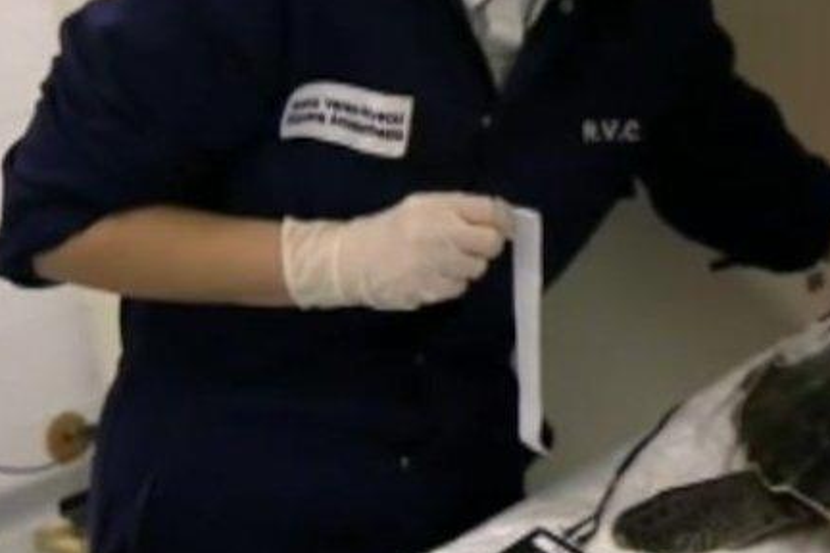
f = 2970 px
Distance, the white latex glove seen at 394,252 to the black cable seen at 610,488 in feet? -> 1.0 feet
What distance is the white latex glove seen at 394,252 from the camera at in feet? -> 7.1 feet
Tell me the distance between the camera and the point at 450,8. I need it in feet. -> 7.5 feet
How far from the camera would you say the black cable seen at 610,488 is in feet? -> 7.7 feet
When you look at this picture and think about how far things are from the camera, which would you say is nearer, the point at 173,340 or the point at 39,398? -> the point at 173,340
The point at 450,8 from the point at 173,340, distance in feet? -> 1.2 feet
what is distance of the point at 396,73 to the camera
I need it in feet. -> 7.4 feet
